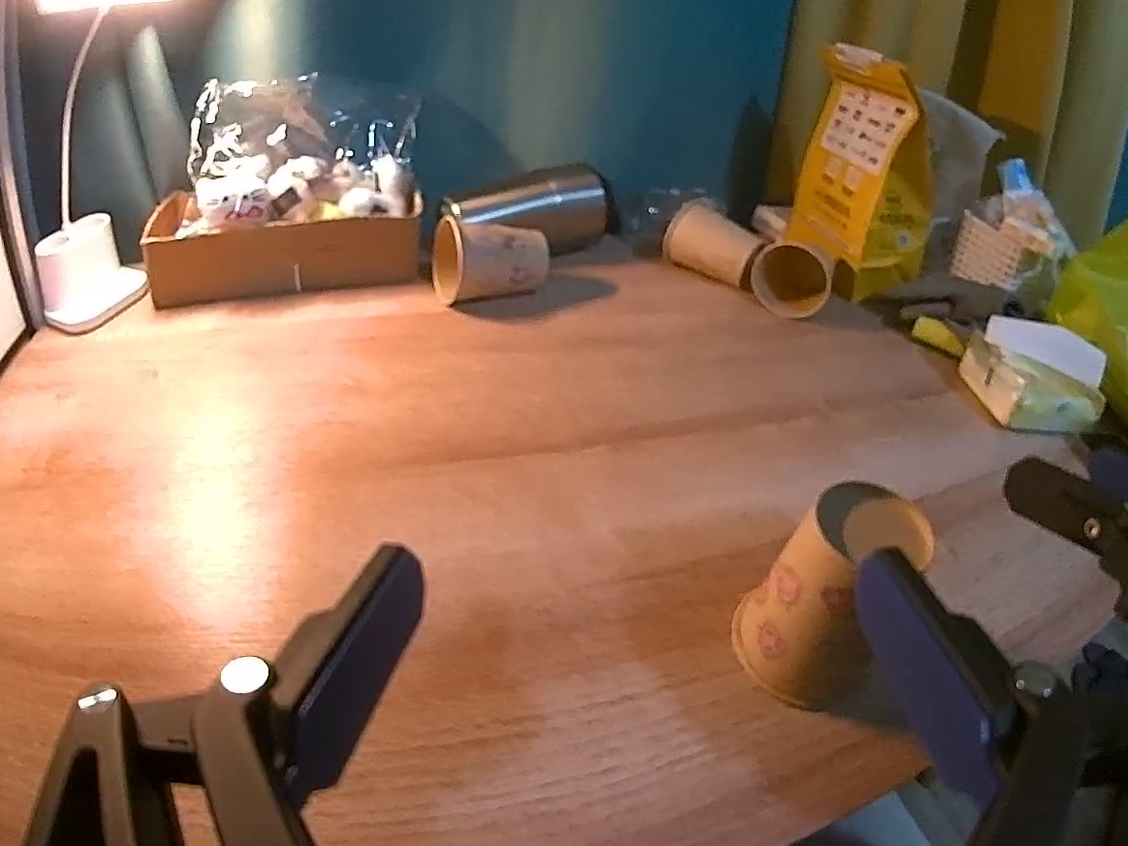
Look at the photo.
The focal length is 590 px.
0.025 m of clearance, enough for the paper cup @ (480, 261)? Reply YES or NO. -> NO
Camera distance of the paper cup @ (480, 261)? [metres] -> Depth: 0.44 m.
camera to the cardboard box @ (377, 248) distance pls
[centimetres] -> The cardboard box @ (377, 248) sits about 46 cm away.
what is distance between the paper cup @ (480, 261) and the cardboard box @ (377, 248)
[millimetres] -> Roughly 102 mm in a straight line.
